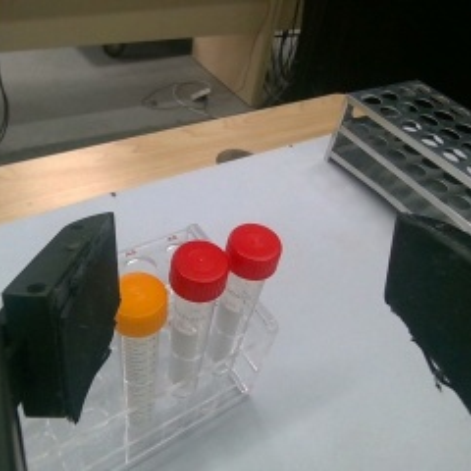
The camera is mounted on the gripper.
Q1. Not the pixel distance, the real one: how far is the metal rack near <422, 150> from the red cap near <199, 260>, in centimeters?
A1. 27.3 cm

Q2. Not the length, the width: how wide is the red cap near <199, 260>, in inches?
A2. 0.8 in

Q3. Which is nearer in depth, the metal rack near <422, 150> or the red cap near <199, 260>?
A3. the red cap

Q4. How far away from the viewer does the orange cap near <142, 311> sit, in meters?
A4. 0.141 m

